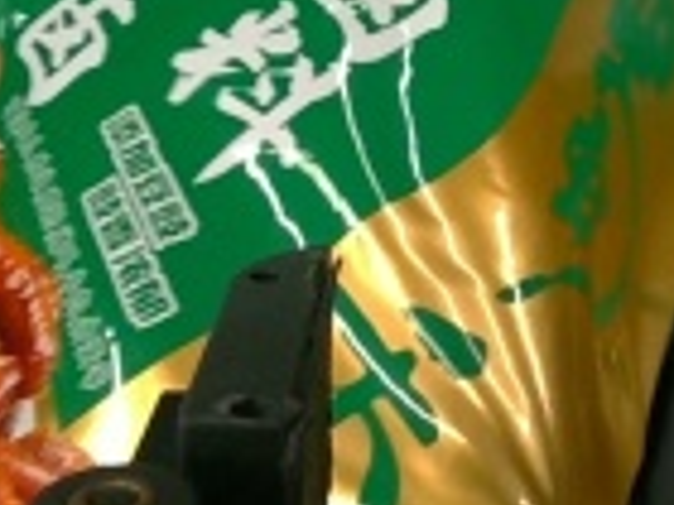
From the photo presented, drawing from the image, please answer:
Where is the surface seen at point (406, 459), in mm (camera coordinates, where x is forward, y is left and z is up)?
(127, -9, -25)

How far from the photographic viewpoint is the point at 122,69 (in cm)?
16.7

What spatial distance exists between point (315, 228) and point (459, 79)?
2.8cm

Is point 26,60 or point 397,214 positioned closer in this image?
point 397,214

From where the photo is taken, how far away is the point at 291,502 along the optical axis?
7.5cm

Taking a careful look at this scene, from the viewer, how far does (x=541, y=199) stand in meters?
0.129

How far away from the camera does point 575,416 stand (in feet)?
0.392

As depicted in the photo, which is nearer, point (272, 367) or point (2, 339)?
point (272, 367)

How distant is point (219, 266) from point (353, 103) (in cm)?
2.9

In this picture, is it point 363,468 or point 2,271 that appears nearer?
point 363,468

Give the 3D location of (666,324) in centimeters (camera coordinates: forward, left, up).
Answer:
(8.7, -2.8, -0.6)

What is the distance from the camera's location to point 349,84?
147mm

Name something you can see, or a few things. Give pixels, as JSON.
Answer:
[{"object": "gold band", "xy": [536, 444]}]

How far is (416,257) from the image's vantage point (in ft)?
0.441

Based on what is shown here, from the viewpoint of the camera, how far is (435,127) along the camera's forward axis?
0.456ft

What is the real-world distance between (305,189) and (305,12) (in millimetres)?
30

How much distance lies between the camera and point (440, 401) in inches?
5.01
